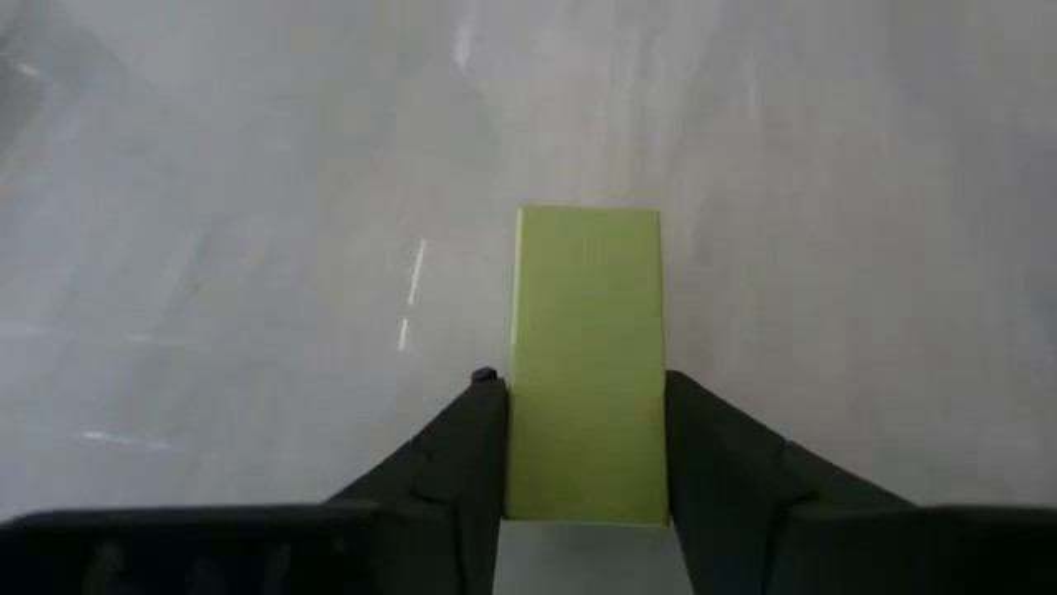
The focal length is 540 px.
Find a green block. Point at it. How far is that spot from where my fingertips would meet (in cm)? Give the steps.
Where the fingertips would meet: at (582, 396), depth ≈ 11.0 cm
Green block: at (588, 468), depth ≈ 9.3 cm
Ahead = object depth - fingertip depth = 9.3 - 11.0 = -1.7 cm
Right of the fingertips ≈ 0.0 cm
Down from the fingertips ≈ 1.0 cm
Straight-line distance = sqrt(ahead^2 + right^2 + down^2) = sqrt((-1.7)^2 + 0.0^2 + 1.0^2) = 2.0 cm
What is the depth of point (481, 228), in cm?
12.2
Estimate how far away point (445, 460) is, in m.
0.07
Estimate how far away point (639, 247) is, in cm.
10.4
